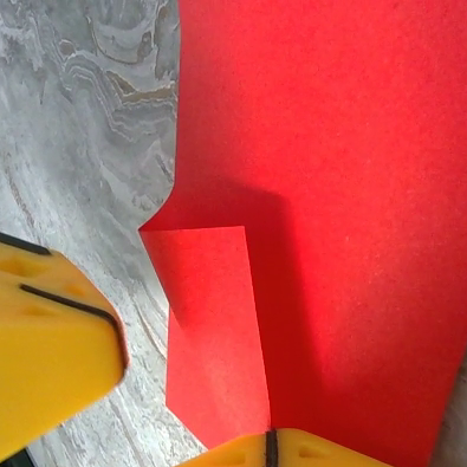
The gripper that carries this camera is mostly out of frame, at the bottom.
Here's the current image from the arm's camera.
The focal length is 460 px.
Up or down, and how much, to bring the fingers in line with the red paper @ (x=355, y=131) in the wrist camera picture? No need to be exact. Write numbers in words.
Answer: up: six centimetres
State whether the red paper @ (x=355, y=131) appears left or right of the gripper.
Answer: right
